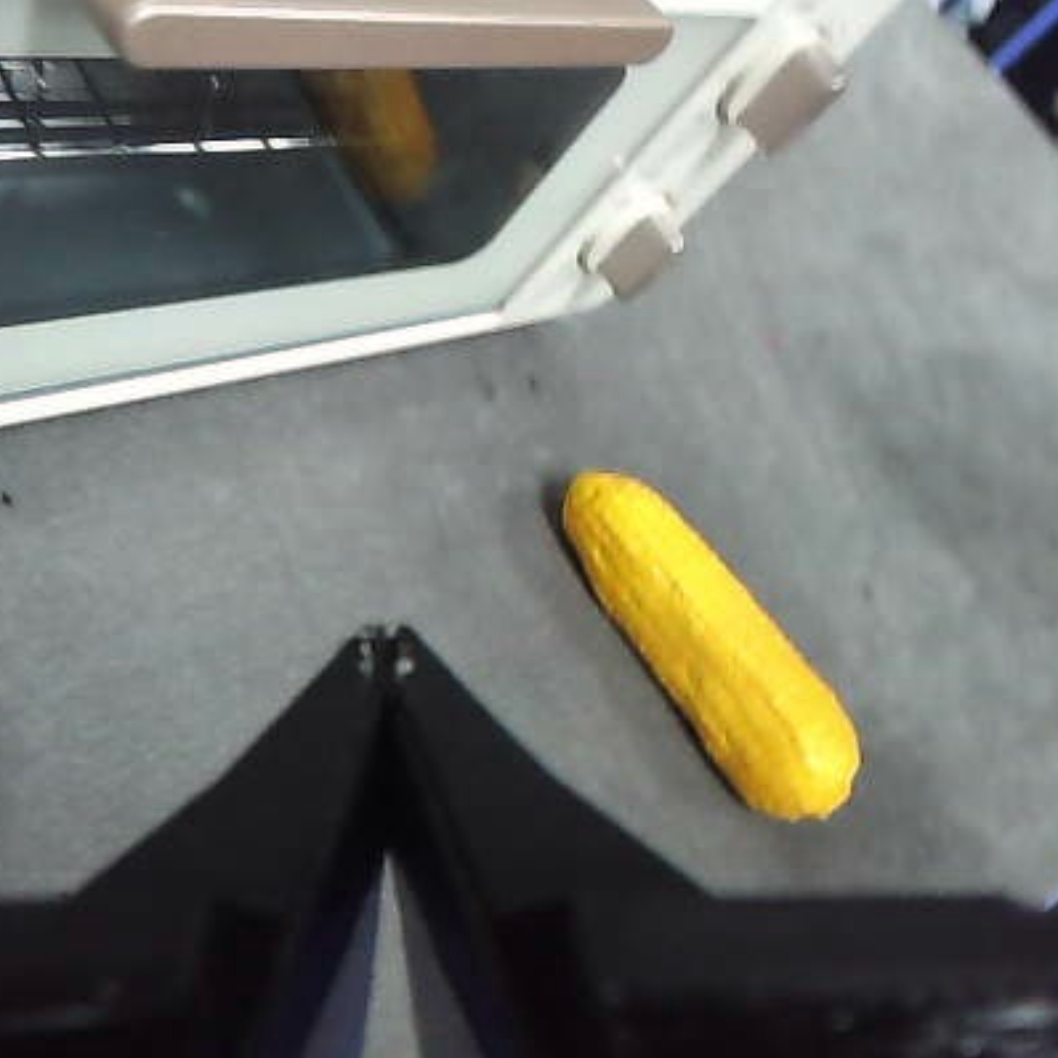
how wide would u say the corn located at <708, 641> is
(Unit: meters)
0.044

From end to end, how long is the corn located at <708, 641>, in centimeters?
13.7

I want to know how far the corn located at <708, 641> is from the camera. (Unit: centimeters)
40.2

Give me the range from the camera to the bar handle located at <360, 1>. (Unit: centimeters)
21.3

